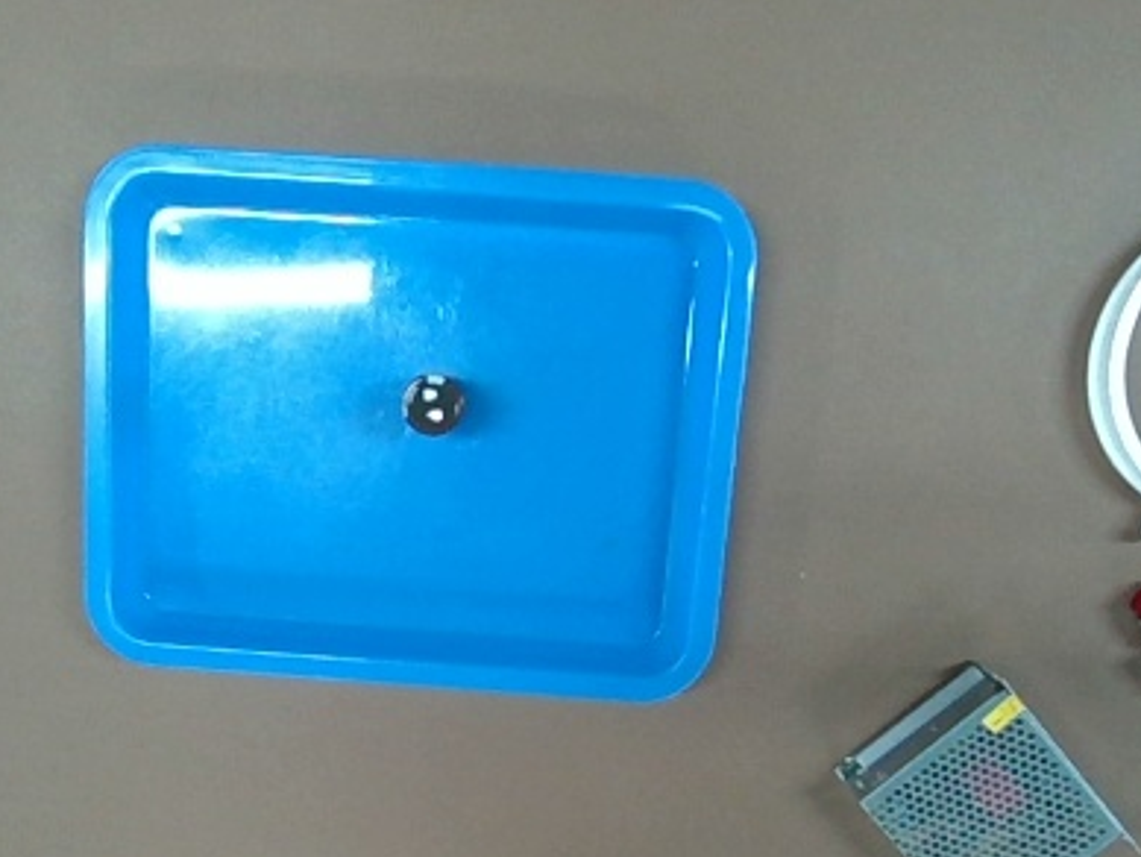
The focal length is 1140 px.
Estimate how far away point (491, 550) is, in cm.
62.0
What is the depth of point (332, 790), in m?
0.651
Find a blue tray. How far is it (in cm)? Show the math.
Position in the image: (312, 509)
Endpoints: (87, 397), (733, 445)
Span in pixels = sqrt((733 - 87)^2 + (445 - 397)^2) = 648 px
True span ≈ 33.3 cm
Depth = focal length * true span / span in pixels = 1140 * 33.3 / 648 = 58.6 cm
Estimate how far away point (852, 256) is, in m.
0.587
